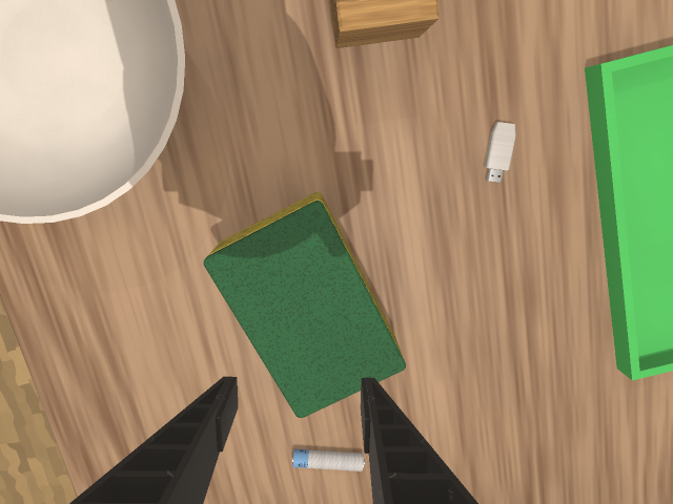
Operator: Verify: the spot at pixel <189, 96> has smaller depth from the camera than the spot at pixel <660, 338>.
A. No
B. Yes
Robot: B
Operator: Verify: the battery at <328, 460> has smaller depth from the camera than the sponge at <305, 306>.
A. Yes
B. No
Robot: B
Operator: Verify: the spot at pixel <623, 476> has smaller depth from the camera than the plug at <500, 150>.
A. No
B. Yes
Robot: A
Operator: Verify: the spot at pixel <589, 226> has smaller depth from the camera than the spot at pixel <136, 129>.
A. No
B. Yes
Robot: A
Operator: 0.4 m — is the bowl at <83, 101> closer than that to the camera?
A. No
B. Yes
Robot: B
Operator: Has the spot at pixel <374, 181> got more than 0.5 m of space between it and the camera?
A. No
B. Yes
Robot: A
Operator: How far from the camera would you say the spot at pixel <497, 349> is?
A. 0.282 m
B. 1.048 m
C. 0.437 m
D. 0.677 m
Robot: A
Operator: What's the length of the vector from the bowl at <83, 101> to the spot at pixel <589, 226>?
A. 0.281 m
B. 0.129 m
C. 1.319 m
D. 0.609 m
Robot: A
